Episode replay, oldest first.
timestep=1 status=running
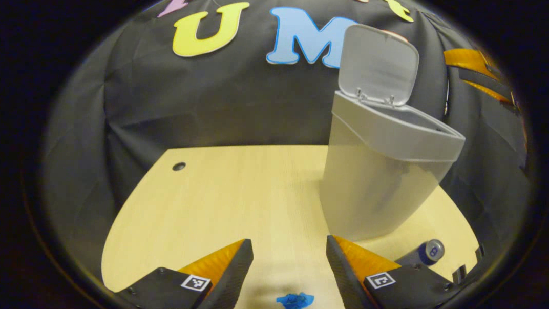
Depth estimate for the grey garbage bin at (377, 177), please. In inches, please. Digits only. 7.0
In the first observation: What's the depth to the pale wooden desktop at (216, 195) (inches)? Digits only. 16.0
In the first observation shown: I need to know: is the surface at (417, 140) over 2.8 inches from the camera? yes
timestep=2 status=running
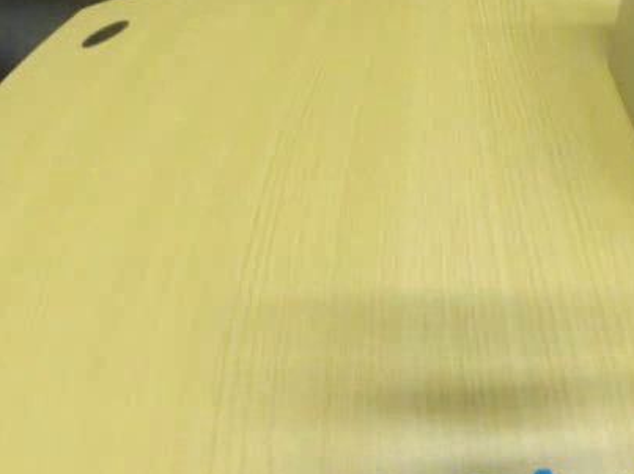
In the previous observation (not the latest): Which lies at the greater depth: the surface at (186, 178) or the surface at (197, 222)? surface at (186, 178)
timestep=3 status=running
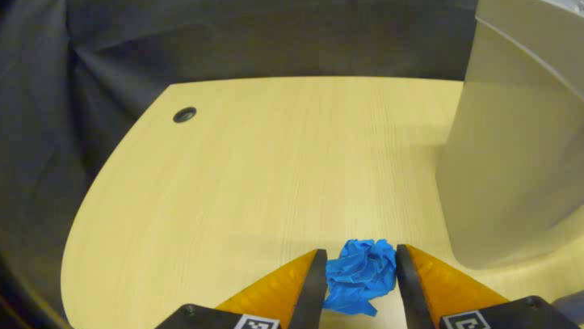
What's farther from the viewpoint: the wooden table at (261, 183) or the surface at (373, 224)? wooden table at (261, 183)
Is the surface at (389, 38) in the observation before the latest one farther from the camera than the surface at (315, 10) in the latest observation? no
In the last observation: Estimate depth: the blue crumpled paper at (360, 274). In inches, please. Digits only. 4.7
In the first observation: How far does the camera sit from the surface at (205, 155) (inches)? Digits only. 23.7
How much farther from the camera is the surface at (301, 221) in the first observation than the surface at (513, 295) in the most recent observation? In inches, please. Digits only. 6.0
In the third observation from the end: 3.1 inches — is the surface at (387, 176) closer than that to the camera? no
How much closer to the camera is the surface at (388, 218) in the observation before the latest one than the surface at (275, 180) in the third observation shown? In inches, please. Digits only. 6.0
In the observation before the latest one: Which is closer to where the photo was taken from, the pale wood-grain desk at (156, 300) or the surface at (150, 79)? pale wood-grain desk at (156, 300)
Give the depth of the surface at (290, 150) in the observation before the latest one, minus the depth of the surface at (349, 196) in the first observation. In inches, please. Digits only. 1.6
